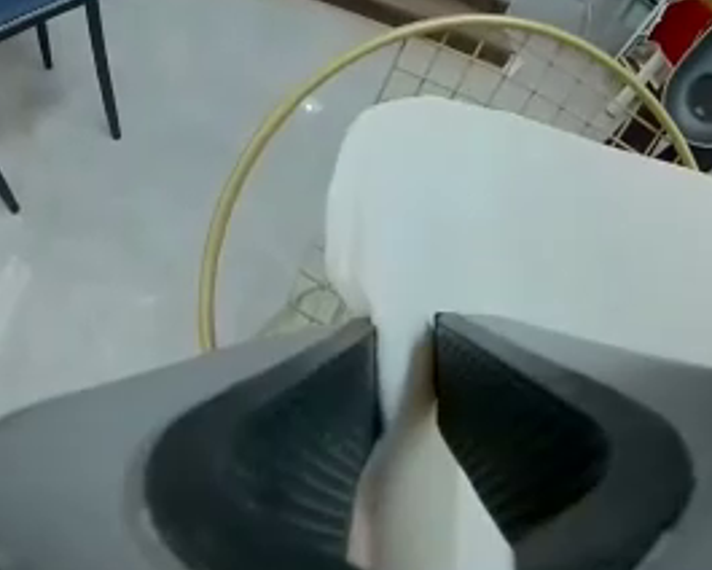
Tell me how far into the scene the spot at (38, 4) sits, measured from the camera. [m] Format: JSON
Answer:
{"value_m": 0.491}
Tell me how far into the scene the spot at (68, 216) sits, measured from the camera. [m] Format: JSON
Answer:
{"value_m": 0.810}
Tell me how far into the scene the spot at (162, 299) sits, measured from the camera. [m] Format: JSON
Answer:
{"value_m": 0.832}
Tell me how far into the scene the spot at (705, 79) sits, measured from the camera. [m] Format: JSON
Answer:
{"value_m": 0.877}
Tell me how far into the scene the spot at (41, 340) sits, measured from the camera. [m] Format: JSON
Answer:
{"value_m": 0.719}
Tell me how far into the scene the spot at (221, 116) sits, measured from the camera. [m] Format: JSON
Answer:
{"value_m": 1.044}
